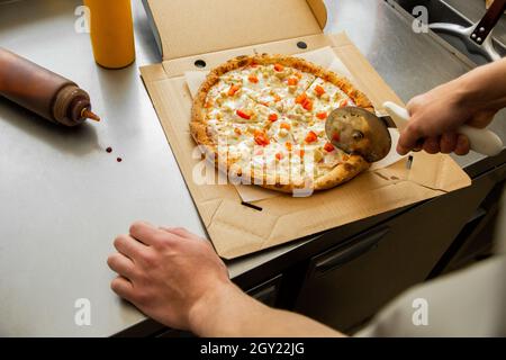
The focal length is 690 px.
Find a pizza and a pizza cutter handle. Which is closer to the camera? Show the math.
Pizza: at (276, 122), depth ≈ 100.8 cm
Pizza cutter handle: at (472, 133), depth ≈ 91.0 cm
Compare the depths: 91.0 < 100.8
Answer: pizza cutter handle
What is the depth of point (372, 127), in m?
0.936
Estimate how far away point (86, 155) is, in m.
0.914
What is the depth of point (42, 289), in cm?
79.1
